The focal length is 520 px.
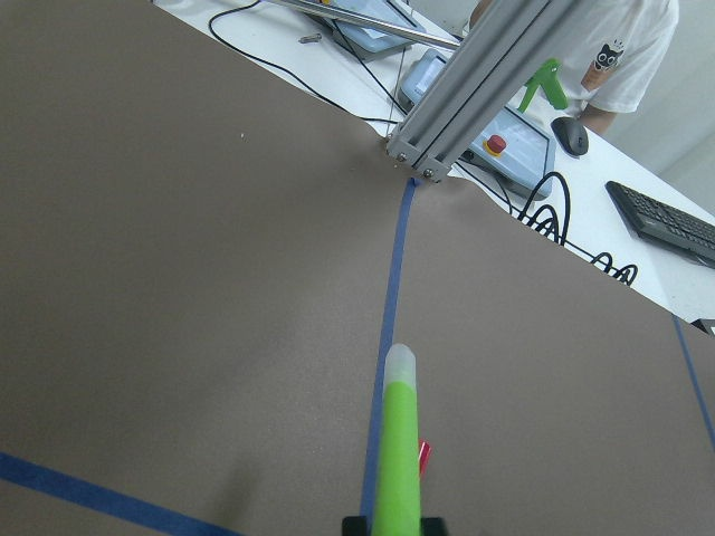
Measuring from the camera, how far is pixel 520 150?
88.8 cm

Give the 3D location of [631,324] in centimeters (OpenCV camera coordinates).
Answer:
(31.2, 6.2, 58.9)

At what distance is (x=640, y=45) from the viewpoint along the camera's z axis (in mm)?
1297

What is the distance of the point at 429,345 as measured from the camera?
408 millimetres

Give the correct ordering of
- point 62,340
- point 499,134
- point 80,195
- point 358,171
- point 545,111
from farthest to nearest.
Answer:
point 545,111 > point 499,134 > point 358,171 > point 80,195 > point 62,340

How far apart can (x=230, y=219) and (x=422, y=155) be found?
22.5 centimetres

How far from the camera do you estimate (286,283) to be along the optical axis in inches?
14.55

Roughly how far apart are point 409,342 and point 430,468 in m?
0.094

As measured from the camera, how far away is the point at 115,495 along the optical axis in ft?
0.802

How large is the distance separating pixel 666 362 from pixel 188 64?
1.913 feet

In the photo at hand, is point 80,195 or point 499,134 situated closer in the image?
point 80,195

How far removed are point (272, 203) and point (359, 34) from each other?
0.539m

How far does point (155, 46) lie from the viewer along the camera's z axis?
1.456 ft

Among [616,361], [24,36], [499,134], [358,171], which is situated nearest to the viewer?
[24,36]

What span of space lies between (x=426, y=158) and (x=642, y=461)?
13.47 inches

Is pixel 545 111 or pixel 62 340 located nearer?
pixel 62 340

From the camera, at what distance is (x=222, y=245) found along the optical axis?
36.0 cm

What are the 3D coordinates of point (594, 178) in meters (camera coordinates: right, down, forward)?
(0.490, -0.190, 1.070)

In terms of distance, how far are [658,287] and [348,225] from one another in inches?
28.97

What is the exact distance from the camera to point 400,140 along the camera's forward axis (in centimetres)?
50.8

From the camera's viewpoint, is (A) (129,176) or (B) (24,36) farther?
(B) (24,36)

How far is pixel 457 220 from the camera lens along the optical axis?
52.7cm

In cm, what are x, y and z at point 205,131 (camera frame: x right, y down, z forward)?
(-12.2, -11.1, 41.5)
